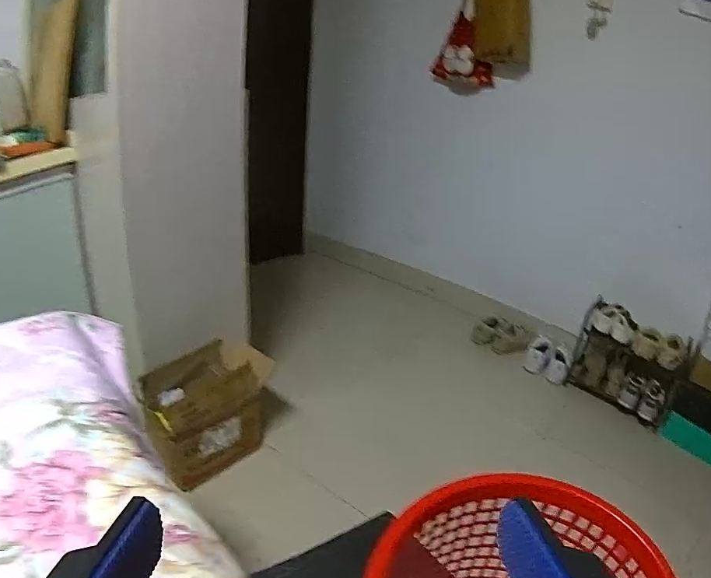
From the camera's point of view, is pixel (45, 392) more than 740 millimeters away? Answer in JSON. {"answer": false}
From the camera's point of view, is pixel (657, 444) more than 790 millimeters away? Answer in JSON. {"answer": true}
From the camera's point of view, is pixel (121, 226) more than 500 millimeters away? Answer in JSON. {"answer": true}
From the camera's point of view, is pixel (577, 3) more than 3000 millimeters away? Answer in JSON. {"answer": false}
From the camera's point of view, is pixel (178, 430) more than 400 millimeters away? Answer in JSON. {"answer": true}
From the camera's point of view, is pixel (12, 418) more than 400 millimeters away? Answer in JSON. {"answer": false}
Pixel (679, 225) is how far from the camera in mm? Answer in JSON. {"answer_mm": 1407}
